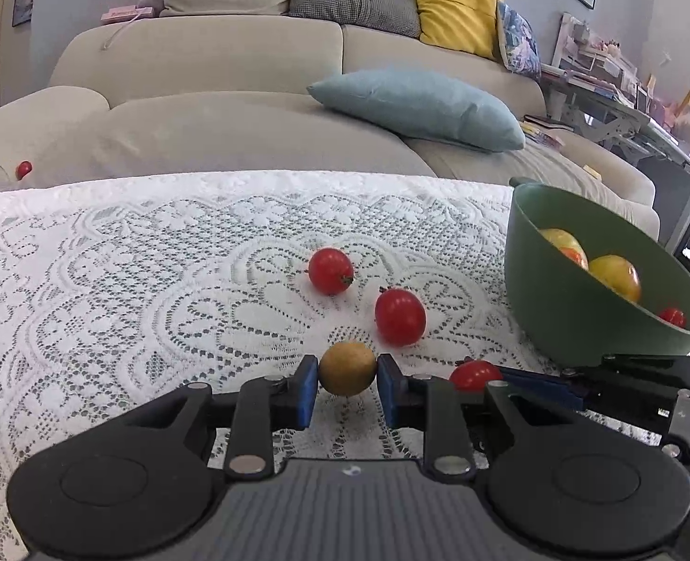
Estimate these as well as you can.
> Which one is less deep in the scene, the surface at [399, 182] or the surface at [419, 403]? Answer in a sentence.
In this photo, of the surface at [399, 182] and the surface at [419, 403], the one closer to the camera is the surface at [419, 403].
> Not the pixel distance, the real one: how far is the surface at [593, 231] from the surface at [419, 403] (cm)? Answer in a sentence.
A straight line from the surface at [593, 231] to the surface at [419, 403] would be 29.4 cm long.
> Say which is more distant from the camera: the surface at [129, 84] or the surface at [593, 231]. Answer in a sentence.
Comparing the surface at [129, 84] with the surface at [593, 231], the object at greater depth is the surface at [129, 84].
